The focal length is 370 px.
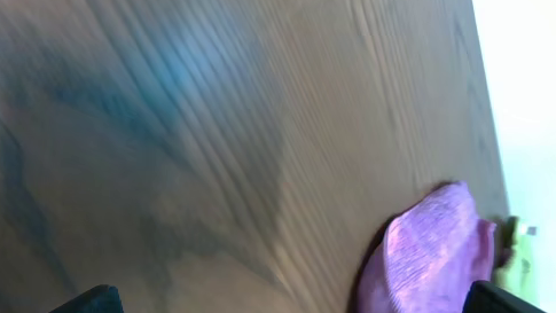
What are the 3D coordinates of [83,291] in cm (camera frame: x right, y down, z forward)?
(-7.1, 4.9, 13.4)

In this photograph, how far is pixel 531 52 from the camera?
575 mm

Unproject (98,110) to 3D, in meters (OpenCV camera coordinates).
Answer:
(-0.067, -0.017, 0.140)

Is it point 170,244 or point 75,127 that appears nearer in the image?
point 75,127

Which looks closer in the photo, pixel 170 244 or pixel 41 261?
pixel 41 261

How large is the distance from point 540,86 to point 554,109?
5.2 cm

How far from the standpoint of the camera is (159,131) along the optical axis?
0.521 feet

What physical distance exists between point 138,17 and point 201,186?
0.076m

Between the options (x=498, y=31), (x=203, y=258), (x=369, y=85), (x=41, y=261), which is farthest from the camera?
(x=498, y=31)

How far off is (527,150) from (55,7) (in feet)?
2.551

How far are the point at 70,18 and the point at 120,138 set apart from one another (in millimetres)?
45

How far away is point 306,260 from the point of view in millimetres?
235

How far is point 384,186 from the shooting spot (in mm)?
317

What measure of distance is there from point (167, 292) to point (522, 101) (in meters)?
0.680

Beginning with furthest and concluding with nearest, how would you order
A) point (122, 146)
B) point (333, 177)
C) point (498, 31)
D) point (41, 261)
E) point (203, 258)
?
point (498, 31) → point (333, 177) → point (203, 258) → point (122, 146) → point (41, 261)

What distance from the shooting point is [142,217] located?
0.152 meters

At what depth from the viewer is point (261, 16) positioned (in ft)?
0.677

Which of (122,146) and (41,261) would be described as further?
(122,146)

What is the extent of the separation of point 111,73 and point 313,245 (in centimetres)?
15.8

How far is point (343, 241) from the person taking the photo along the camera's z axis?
26.7cm

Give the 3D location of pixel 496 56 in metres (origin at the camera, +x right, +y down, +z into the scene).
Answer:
(0.357, -0.162, 0.600)

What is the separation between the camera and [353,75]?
0.280 m

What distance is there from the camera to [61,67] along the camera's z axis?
0.131 metres
